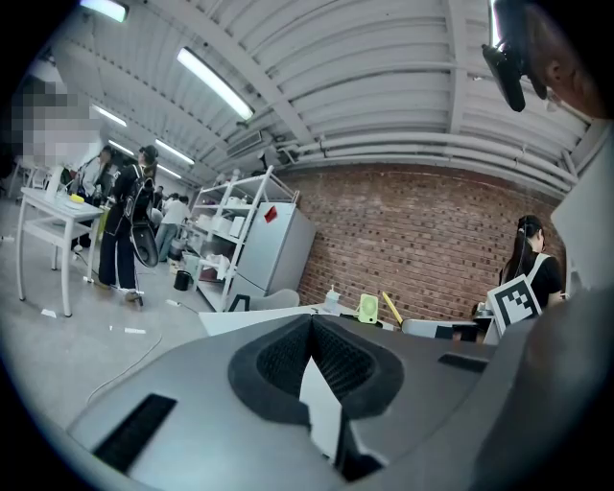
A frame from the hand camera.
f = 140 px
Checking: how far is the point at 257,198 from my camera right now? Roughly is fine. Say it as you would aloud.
One hundred fifty-seven centimetres.
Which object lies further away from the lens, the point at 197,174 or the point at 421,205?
The point at 197,174.
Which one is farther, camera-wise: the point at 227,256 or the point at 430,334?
The point at 227,256.
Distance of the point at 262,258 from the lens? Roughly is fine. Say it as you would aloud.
One hundred thirty-five centimetres.
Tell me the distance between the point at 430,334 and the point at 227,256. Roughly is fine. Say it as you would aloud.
Two hundred seventy centimetres.
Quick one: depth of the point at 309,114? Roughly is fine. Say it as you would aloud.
One hundred sixty-three centimetres.
